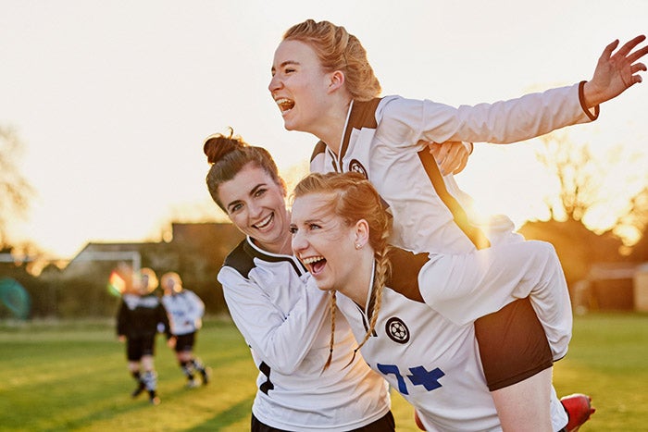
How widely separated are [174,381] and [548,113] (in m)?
13.2

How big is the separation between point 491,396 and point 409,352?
1.20 feet

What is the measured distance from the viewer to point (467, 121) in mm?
3162

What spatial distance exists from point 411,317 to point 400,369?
0.29m

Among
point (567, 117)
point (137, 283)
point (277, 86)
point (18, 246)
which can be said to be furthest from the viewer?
point (18, 246)

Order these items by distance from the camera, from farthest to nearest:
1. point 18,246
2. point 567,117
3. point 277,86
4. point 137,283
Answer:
point 18,246
point 137,283
point 277,86
point 567,117

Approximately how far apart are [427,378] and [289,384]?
868mm

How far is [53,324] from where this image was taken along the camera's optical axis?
1358 inches

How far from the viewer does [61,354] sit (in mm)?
21938

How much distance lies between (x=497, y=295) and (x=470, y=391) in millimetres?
459

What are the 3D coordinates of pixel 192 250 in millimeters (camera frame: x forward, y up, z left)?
(38938, -1573, 6059)

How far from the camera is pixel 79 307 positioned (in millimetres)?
34906

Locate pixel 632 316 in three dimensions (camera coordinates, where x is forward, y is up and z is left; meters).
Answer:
(40.59, -4.83, -14.78)

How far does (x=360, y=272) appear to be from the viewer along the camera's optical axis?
10.5ft

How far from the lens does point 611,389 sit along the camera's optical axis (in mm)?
12297

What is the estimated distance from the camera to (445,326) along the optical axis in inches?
123

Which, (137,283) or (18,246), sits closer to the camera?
(137,283)

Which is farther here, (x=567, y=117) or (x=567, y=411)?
(x=567, y=411)

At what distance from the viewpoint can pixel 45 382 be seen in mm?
15203

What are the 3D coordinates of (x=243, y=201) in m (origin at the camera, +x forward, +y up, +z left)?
(3.89, 0.07, 0.37)

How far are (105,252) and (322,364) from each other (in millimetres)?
38462

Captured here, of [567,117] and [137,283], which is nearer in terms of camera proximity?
[567,117]

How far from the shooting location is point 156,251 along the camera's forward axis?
38625mm
